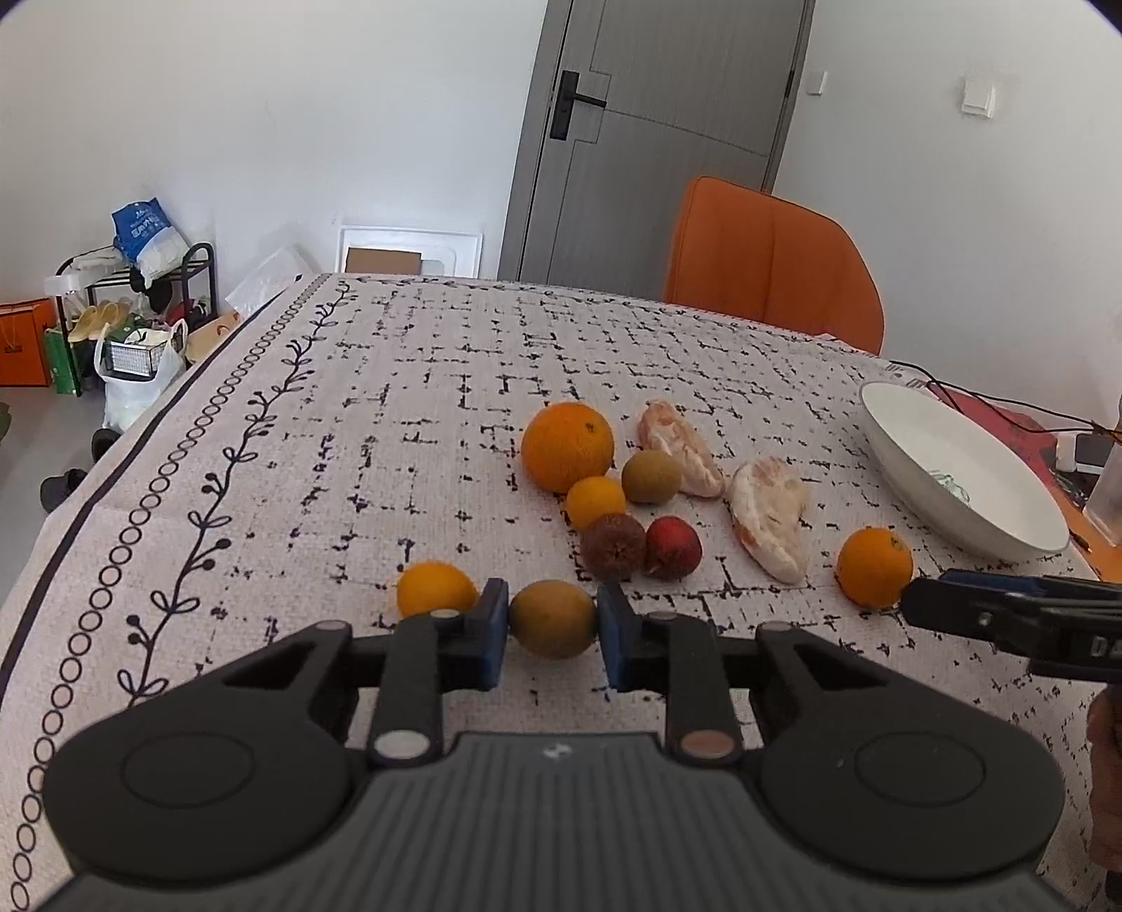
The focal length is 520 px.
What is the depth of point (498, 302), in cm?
43.3
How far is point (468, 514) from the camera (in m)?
0.214
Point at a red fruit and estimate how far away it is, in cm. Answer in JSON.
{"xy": [674, 548], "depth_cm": 19.5}
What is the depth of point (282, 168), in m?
1.297
